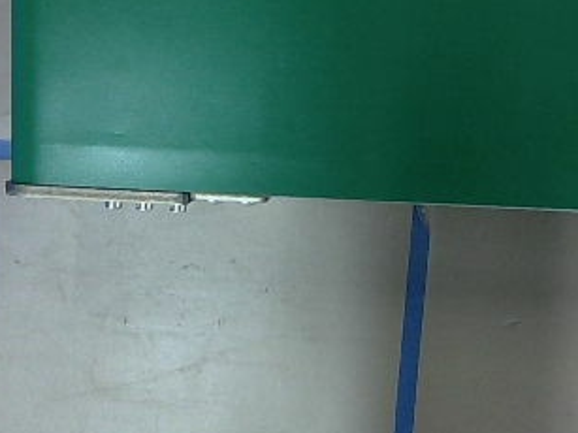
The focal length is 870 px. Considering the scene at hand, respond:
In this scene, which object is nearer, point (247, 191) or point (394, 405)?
point (247, 191)

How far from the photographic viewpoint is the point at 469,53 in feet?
1.21

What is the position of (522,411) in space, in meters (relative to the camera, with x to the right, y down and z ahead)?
(0.124, 0.104, 0.459)

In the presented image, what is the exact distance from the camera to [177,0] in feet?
1.23

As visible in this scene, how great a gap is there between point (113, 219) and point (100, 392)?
0.307ft

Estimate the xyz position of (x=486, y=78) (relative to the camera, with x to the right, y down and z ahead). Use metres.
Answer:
(0.085, -0.059, 0.370)

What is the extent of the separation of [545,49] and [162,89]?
165 millimetres

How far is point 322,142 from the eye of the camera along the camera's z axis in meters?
0.38

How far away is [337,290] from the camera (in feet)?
1.50

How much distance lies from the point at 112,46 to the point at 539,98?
185 mm

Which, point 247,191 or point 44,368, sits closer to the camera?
point 247,191

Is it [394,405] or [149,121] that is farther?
[394,405]

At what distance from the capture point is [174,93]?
14.93 inches

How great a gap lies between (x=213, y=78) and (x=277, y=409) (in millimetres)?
187

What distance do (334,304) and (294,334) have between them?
1.04 inches

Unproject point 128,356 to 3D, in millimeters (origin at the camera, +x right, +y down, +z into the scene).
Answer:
(-84, 74, 469)

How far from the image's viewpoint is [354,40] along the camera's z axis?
372 millimetres

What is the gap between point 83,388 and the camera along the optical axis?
473 mm

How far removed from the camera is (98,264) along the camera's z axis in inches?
18.21

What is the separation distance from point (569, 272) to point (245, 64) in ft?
0.66

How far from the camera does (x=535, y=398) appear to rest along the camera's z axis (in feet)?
1.50
